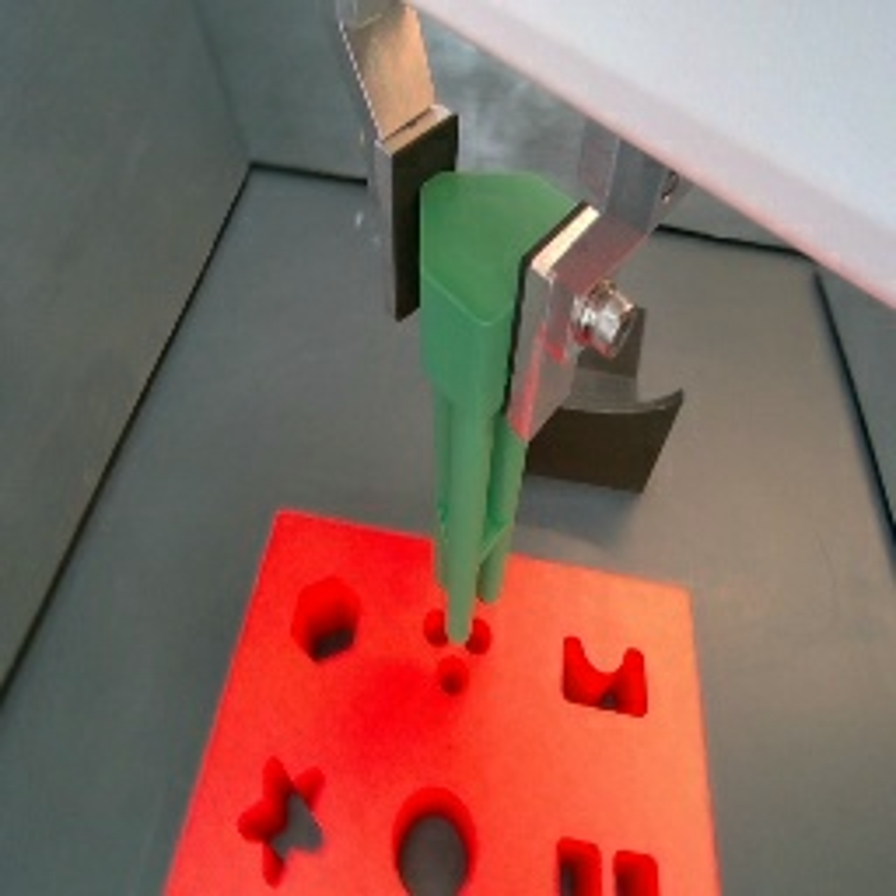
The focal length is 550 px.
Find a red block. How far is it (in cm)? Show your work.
Pixel: (565, 733)
Endpoints: (222, 705), (698, 705)
Size in the image = 698 - 222 = 476 px
Real size ≈ 22.8 cm
Distance from the camera = focal length · real size / size in the image = 550 · 22.8 / 476 = 26.3 cm
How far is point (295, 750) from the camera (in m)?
0.249
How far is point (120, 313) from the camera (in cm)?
39.6
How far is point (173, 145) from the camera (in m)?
0.459
